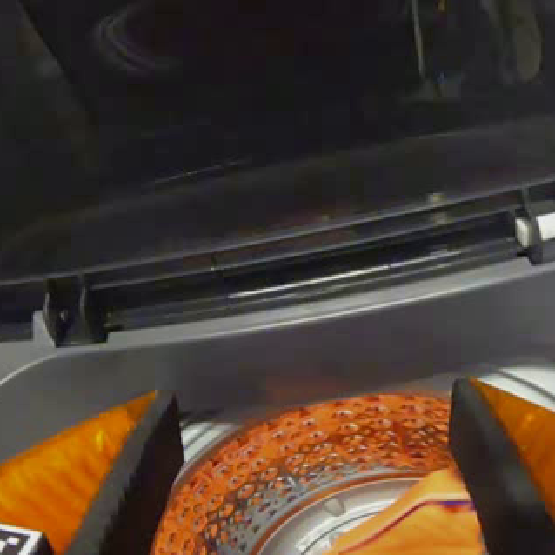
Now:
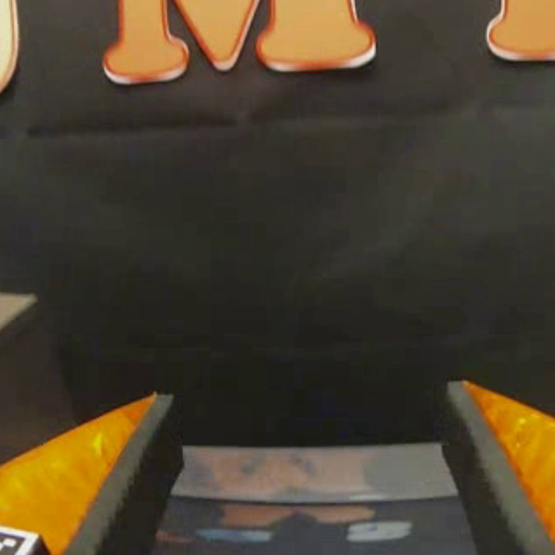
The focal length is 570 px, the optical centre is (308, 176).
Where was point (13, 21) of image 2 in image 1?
out of view
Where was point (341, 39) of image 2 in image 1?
out of view
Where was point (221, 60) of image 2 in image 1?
out of view
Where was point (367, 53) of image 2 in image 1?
out of view
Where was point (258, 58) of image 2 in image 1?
out of view
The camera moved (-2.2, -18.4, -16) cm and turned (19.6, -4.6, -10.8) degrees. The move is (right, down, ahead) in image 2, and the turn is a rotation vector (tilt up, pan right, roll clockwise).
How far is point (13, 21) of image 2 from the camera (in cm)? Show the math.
Same point in image 1: out of view, so can't triangulate
Estimated depth ~ 77.6 cm
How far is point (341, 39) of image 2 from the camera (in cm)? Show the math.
Same point in image 1: out of view, so can't triangulate
Estimated depth ~ 76.5 cm
